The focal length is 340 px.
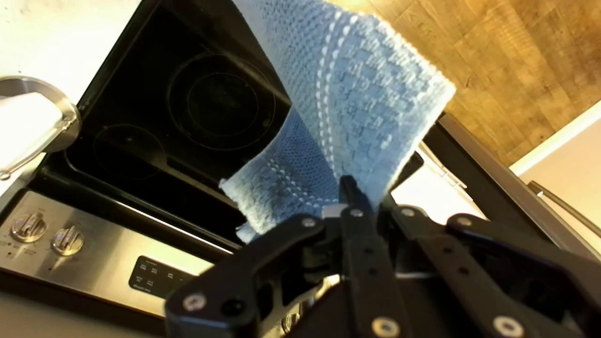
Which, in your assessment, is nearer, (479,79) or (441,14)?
(441,14)

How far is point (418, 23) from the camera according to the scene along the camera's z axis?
4.817 ft

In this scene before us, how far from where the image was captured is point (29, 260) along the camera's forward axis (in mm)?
618

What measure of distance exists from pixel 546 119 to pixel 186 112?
198.4cm

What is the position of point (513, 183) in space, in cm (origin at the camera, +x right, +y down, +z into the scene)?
(79.4, 5.2, 129.8)

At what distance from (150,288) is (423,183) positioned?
0.72 metres

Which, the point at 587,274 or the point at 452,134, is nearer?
the point at 587,274

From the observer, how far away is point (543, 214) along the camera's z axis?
1.18 meters

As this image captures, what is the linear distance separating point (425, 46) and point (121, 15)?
1282mm

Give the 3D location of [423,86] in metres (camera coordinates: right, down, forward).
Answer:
(0.050, -0.034, 0.143)

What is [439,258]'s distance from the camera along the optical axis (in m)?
0.10

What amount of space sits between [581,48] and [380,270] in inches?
86.88

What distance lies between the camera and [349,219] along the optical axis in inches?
4.83

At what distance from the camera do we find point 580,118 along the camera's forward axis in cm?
197.6

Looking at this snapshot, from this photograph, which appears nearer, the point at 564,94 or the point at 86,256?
the point at 86,256

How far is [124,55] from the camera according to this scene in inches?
26.49

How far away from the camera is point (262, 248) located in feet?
0.35

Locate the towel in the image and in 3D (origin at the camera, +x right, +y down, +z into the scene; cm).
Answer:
(371,88), at (3.0, -3.5, 15.0)
